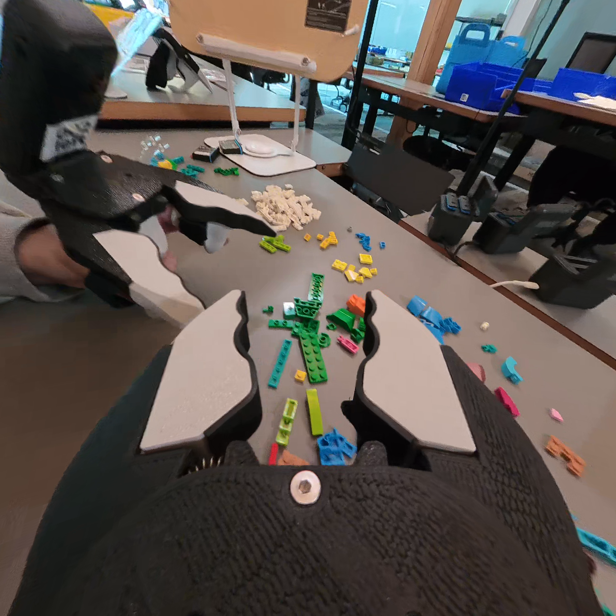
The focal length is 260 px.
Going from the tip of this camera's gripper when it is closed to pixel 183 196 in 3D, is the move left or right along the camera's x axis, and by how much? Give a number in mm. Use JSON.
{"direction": "left", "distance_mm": 101}

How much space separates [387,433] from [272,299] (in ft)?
0.737

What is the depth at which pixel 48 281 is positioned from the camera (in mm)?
219

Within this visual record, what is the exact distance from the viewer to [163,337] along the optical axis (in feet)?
0.754

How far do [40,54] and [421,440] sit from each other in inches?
8.45

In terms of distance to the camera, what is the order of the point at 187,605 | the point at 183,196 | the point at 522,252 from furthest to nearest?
the point at 522,252 > the point at 183,196 > the point at 187,605

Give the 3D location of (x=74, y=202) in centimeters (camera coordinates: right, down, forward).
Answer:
(-14.3, -6.5, 15.9)

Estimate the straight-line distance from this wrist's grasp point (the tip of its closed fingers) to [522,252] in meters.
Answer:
0.463

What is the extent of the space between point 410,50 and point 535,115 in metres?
3.860

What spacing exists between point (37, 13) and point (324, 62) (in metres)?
0.460

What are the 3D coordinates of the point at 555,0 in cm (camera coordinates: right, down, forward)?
(228.0, -282.6, 237.8)

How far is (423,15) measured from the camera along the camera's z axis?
3.473 meters

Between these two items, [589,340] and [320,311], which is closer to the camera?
[320,311]

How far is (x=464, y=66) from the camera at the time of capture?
4.715 feet

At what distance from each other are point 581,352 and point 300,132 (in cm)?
79.0

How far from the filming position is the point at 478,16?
3.594 metres

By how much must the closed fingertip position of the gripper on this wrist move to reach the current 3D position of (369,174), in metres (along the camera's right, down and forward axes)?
(0.139, -0.293, 0.437)

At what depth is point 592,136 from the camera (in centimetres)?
107.3

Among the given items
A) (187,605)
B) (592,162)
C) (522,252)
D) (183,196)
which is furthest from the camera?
(592,162)

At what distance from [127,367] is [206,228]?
0.455 ft

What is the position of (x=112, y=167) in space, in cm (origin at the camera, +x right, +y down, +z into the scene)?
(-14.3, -10.3, 18.8)

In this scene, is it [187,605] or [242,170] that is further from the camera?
[242,170]

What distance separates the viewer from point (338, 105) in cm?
446.1

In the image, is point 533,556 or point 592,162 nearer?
point 533,556

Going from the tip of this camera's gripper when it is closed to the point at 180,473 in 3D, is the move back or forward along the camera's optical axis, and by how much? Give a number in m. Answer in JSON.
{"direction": "back", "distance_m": 0.089}

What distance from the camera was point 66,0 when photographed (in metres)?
0.121

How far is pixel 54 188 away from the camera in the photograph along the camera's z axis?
15.8 centimetres
